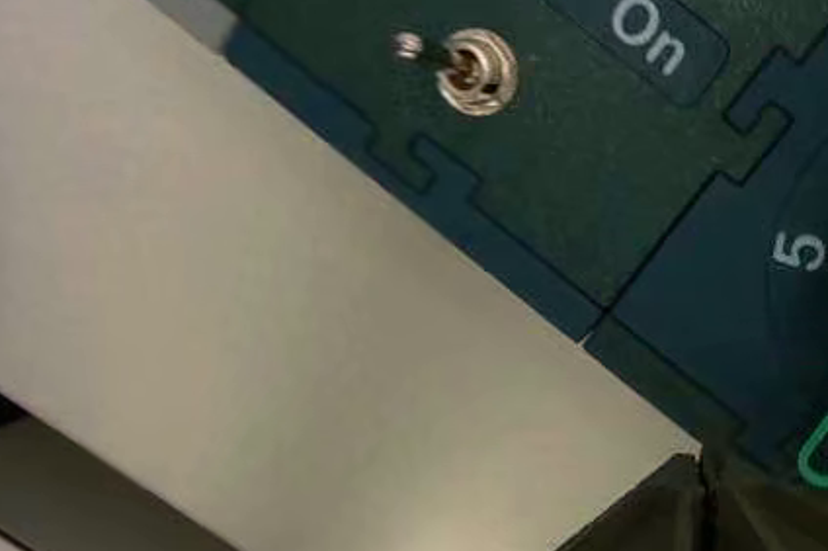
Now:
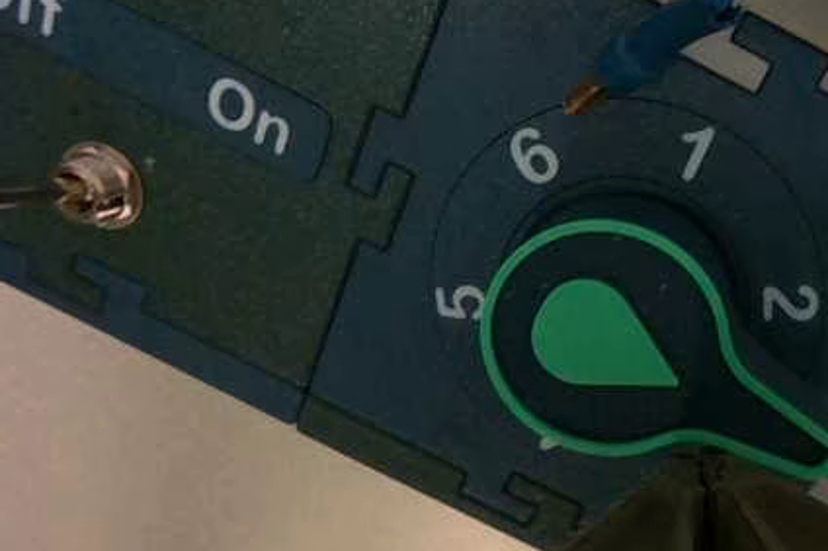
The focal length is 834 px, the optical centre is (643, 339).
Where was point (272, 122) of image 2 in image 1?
[669, 43]
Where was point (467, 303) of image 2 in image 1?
[805, 253]
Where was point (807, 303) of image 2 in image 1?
out of view
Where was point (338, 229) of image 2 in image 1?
[699, 158]
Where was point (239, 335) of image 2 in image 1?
[559, 243]
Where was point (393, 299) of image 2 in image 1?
[730, 236]
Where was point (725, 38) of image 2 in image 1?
out of view
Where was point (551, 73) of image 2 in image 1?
out of view
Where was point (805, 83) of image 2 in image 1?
out of view
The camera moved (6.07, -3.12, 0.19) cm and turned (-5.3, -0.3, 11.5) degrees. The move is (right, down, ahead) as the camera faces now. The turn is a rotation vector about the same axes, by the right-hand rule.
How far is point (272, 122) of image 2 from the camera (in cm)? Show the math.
Same point in image 1: (669, 43)
Lens distortion: small
Without the rotation = (669, 43) rotated by (5.3, 0.3, -11.5) degrees = (605, -46)
Disparity in x = 605 − 272 = 333 px
Pixels from centre = 605 − 643 = -38 px
Depth = (focal length × move right − pixels from centre × move ahead) / disparity = (834 × 6.07 − (-38) × 0.19) / 333 = (5062.38 − (-7.22)) / 333 = 5069.6 / 333 = 15.2 cm
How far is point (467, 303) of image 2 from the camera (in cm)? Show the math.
Same point in image 1: (805, 253)
Lens distortion: small
Without the rotation = (805, 253) rotated by (5.3, 0.3, -11.5) degrees = (784, 143)
Disparity in x = 784 − 467 = 317 px
Pixels from centre = 784 − 643 = 141 px
Depth = (focal length × move right − pixels from centre × move ahead) / disparity = (834 × 6.07 − 141 × 0.19) / 317 = (5062.38 − 26.79) / 317 = 5035.59 / 317 = 15.9 cm
